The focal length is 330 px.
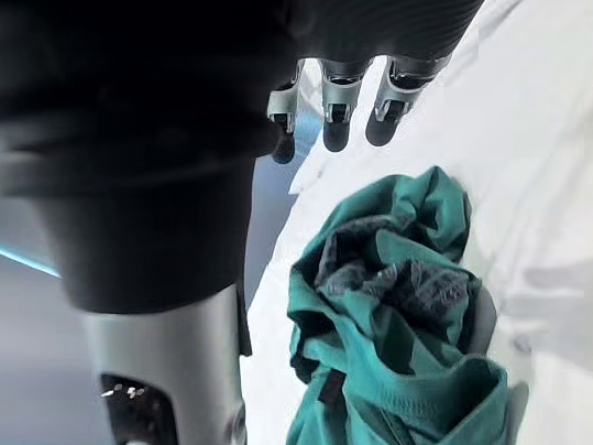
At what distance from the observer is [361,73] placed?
125 mm

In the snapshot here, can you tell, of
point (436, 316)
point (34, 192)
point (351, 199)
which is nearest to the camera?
point (34, 192)

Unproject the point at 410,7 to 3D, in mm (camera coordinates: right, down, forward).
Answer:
(25, -48, 75)

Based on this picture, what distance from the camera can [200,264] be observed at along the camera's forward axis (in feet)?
0.197

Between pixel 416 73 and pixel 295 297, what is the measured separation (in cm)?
14.6

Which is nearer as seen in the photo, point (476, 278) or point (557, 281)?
point (557, 281)

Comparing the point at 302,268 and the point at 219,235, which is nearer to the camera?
the point at 219,235

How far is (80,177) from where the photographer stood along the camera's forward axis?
0.048m

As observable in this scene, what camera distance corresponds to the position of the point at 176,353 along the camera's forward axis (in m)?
0.061

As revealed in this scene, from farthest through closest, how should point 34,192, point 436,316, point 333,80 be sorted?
point 436,316
point 333,80
point 34,192

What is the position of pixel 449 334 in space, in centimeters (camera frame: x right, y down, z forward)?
(8.4, 6.1, 18.4)

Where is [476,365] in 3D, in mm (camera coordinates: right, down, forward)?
(81, 64, 151)

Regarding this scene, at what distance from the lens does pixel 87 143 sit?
0.155ft

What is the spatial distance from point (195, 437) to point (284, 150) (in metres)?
0.124

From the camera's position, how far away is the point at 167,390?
0.060 m

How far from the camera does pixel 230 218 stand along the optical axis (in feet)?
0.203

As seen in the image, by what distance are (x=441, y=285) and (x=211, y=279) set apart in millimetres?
173

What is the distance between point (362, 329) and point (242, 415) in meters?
0.116

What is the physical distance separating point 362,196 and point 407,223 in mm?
49

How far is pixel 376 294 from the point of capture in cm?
19.8

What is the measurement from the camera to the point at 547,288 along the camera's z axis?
147 millimetres

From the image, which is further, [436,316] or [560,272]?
[436,316]

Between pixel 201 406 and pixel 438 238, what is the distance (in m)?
0.215
